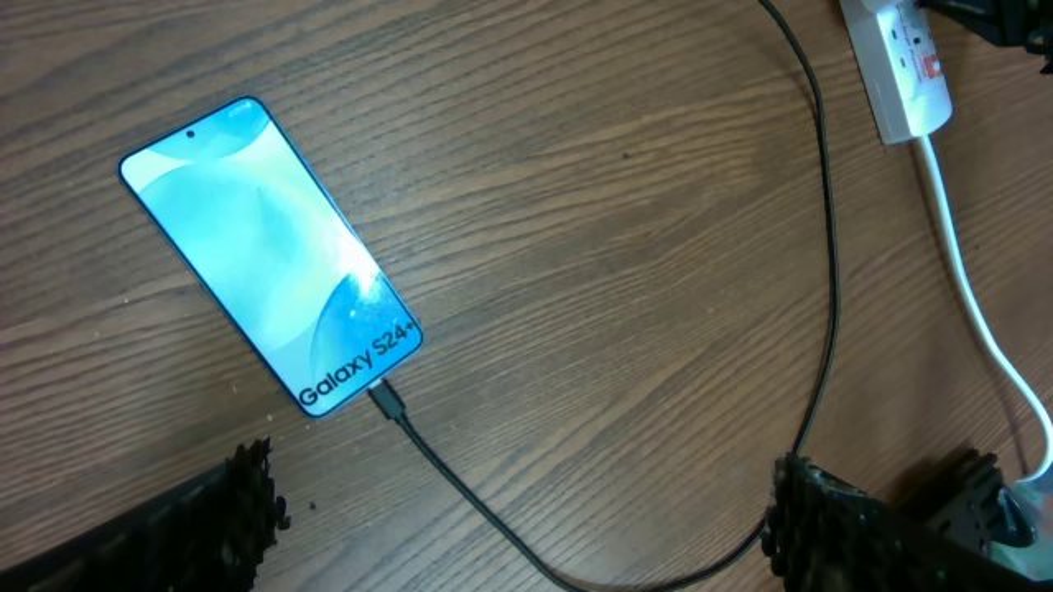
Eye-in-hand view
<question>If the robot must leave behind whichever item appears nearer the top of the photo, which of the white plug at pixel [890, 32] or the phone does it take?</question>
<answer>The phone</answer>
<question>Someone directly behind the camera, looking where it looks, wants to face the white plug. Should they turn left or right?</question>
<answer>Right</answer>
<question>If the camera were focused on the white plug, would switching to the phone mean focusing farther away?</question>
<answer>No</answer>
<question>If paint floods the photo upward from the bottom, does the white plug stay clear of it longer than the phone?</question>
<answer>Yes</answer>
<question>If a sheet slid horizontally across the camera's lens and covered the white plug before the phone, which side did it come in from, right or left?</question>
<answer>Right</answer>
